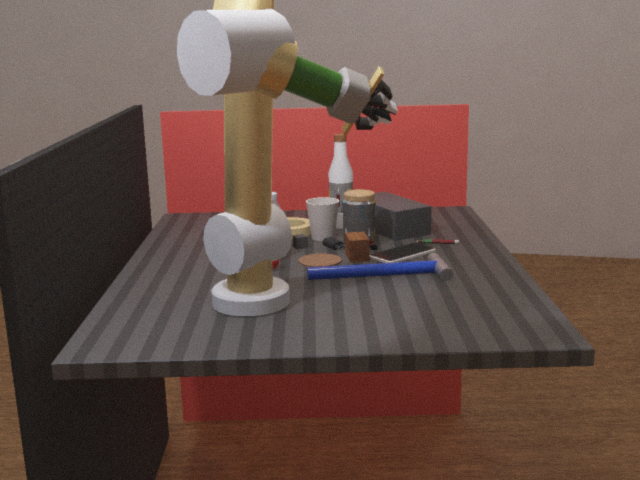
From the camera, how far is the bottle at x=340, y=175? 6.4 ft
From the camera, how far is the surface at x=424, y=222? 6.2 ft
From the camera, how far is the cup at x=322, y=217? 6.1 ft
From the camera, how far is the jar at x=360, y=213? 5.8 ft
